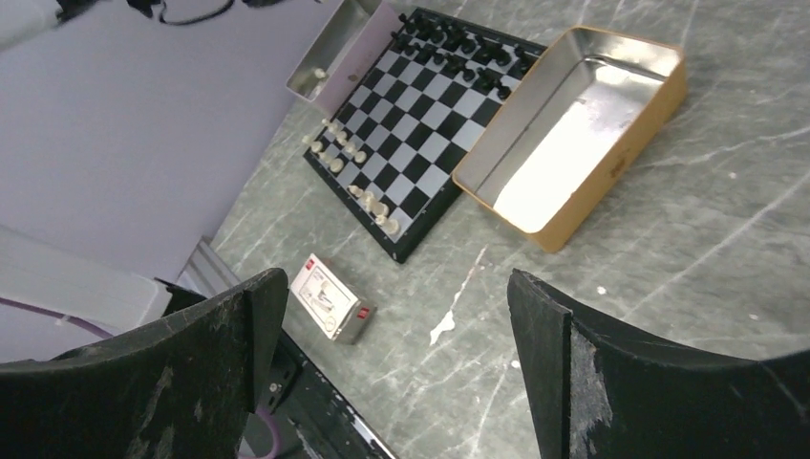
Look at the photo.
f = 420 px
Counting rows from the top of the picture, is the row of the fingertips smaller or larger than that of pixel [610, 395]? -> smaller
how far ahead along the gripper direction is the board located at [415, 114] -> roughly 365 millimetres
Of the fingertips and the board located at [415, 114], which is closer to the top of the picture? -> the board located at [415, 114]
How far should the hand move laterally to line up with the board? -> right by 8 millimetres
